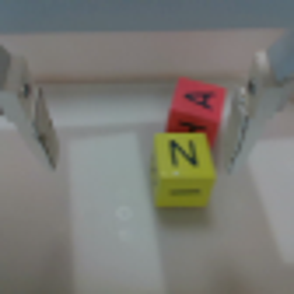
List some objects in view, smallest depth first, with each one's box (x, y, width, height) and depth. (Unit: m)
- yellow letter cube: [150, 133, 67, 73], 0.213 m
- red letter cube: [168, 77, 60, 70], 0.243 m

